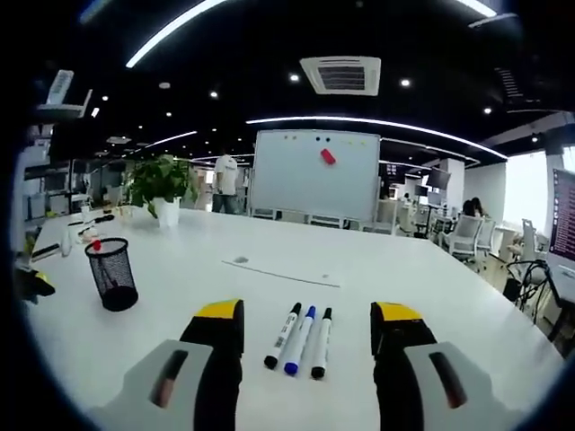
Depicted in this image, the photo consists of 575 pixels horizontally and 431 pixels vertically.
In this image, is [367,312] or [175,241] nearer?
[367,312]

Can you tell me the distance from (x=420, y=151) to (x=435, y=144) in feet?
2.191

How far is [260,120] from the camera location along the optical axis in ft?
13.091

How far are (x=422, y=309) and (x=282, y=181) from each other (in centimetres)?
120.2

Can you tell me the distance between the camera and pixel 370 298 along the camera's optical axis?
0.328m

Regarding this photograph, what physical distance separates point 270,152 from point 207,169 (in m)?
4.292

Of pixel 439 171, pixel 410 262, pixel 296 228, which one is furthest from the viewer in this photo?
pixel 439 171

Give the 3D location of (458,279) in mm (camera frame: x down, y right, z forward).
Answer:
(168, 445, 378)

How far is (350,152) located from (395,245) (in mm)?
716

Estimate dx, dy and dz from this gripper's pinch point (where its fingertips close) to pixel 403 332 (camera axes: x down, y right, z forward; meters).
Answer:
(-0.003, 0.037, -0.060)

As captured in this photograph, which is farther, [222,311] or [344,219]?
[344,219]

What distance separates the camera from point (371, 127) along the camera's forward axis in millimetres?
3981

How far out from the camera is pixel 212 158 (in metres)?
4.678

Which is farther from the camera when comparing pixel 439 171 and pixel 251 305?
pixel 439 171

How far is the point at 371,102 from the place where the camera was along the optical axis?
2869 mm

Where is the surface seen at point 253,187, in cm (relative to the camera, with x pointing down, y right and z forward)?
(-25.0, -35.7, 139.5)

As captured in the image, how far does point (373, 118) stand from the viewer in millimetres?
3468

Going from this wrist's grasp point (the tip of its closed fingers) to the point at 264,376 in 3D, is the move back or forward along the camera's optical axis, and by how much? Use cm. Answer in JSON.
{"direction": "forward", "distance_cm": 2.0}

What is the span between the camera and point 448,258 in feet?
1.863

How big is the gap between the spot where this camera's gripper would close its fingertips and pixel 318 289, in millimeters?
247

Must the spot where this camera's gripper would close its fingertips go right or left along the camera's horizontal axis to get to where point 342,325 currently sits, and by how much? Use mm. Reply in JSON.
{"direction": "right", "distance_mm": 51}

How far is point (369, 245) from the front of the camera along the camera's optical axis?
70.6 cm

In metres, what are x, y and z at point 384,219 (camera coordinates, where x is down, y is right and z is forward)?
(-0.008, 1.114, 2.382)

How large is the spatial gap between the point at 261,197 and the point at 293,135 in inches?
20.41

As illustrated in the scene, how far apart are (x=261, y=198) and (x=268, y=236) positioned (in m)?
0.711

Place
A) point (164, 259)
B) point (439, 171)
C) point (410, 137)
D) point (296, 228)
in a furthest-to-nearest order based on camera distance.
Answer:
1. point (410, 137)
2. point (439, 171)
3. point (296, 228)
4. point (164, 259)

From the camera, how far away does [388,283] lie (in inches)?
15.34
